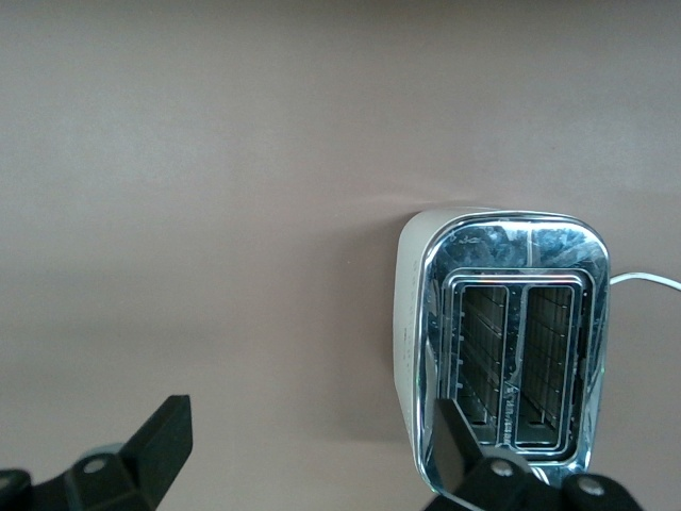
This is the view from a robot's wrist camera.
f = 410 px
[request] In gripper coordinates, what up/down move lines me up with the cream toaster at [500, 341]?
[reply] down by 30 mm
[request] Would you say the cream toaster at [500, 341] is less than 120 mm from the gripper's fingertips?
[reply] no
